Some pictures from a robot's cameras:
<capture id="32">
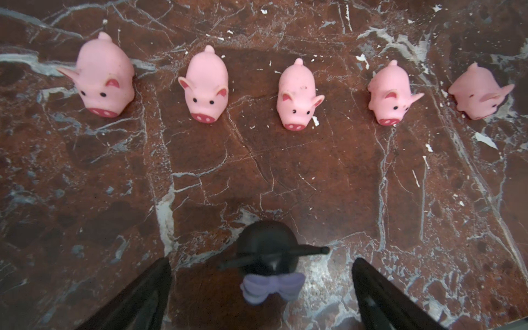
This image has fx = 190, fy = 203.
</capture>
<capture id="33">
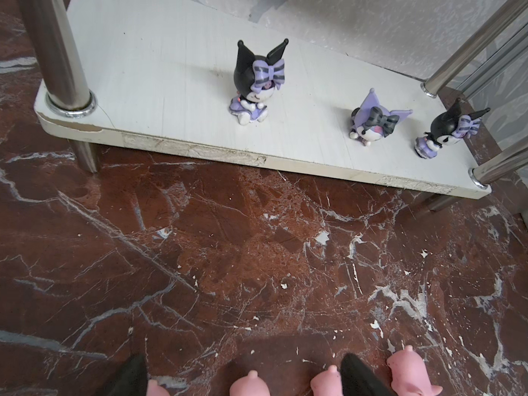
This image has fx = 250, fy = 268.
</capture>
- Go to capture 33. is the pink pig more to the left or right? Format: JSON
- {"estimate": "right"}
